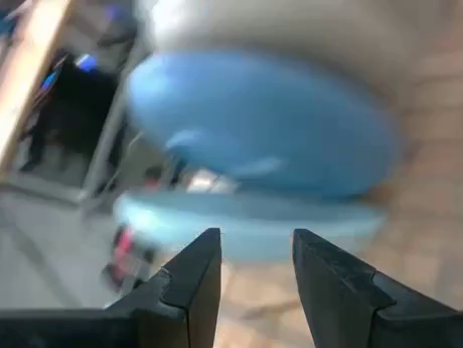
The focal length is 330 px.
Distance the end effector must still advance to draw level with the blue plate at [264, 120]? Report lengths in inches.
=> 2.7 in forward.
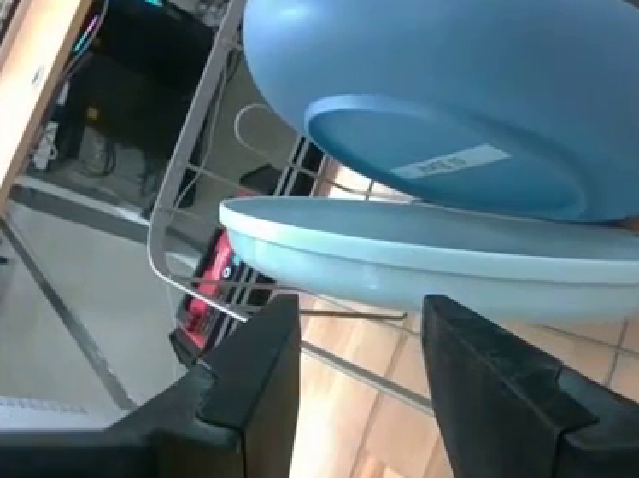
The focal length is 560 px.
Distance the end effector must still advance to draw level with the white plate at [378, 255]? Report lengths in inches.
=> 1.9 in forward.
